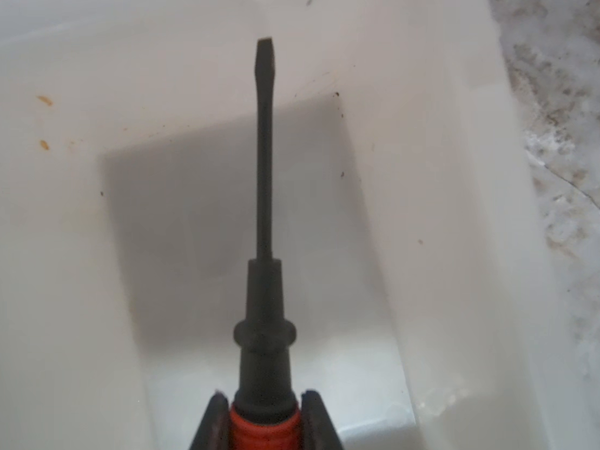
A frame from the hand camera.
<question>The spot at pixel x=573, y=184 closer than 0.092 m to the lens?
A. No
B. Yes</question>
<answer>A. No</answer>
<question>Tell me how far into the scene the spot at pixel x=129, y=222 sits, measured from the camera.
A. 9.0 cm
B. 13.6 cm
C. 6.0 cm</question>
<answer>B. 13.6 cm</answer>
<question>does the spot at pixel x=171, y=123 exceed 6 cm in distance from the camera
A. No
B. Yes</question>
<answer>B. Yes</answer>
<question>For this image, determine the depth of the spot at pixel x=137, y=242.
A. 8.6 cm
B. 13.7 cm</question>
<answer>B. 13.7 cm</answer>
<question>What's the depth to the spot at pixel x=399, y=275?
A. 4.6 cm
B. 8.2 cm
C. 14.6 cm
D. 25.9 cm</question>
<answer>C. 14.6 cm</answer>
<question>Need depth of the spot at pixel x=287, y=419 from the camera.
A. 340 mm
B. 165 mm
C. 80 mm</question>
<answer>C. 80 mm</answer>
